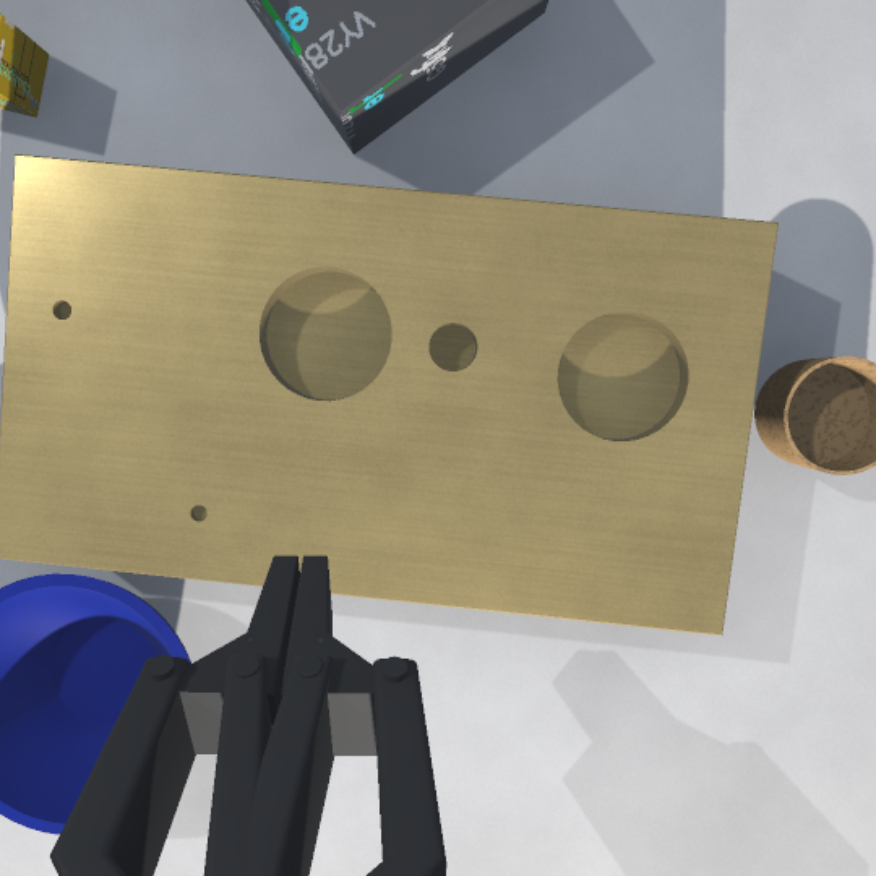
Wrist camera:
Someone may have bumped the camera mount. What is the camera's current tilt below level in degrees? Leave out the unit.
85

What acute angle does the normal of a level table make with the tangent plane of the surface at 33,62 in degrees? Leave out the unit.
0

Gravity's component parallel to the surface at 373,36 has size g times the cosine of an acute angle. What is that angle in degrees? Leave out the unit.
90

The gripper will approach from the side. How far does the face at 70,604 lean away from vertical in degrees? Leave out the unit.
37

